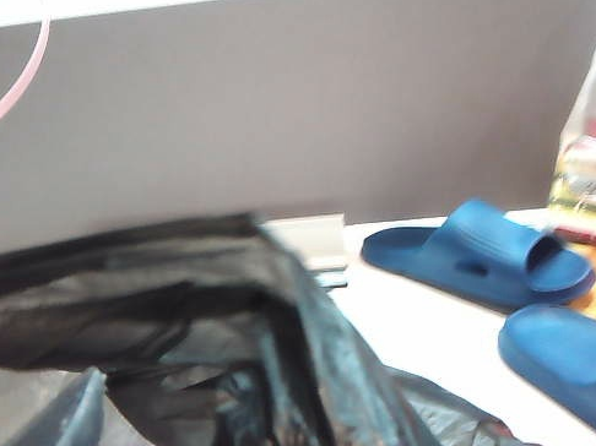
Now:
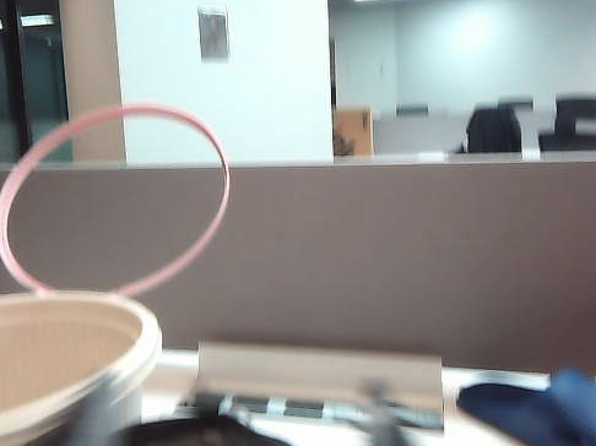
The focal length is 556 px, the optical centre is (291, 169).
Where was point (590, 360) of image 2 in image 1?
[490, 192]
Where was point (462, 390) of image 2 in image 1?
[364, 241]
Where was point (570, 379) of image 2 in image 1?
[472, 205]
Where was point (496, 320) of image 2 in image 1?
[395, 164]
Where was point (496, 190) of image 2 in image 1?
[386, 18]
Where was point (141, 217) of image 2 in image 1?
out of view
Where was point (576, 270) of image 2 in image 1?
[474, 98]
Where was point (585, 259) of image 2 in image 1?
[483, 85]
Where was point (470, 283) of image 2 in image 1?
[366, 128]
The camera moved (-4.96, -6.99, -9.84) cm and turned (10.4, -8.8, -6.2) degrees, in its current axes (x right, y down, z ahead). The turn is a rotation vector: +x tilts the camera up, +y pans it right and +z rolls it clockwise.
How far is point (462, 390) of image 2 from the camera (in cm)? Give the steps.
In image 1: (364, 241)
Lens distortion: small
With the camera's turn undone = (364, 241) rotated by (-10.4, 8.8, 6.2) degrees = (444, 365)
Shift in y = 365 - 390 = -25 px
Pixels from centre = 365 - 169 = 196 px
Depth = (focal length * move down - pixels from centre * move ahead) / shift = (556 * (-6.99) - 196 * (-9.84)) / (-25) = (-3886.44 - (-1928.64)) / (-25) = -1957.8 / (-25) = 78.3 cm
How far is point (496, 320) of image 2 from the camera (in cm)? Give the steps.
In image 1: (395, 164)
Lens distortion: small
With the camera's turn undone = (395, 164) rotated by (-10.4, 8.8, 6.2) degrees = (484, 285)
Shift in y = 285 - 320 = -35 px
Pixels from centre = 285 - 169 = 116 px
Depth = (focal length * move down - pixels from centre * move ahead) / shift = (556 * (-6.99) - 116 * (-9.84)) / (-35) = (-3886.44 - (-1141.44)) / (-35) = -2745 / (-35) = 78.4 cm
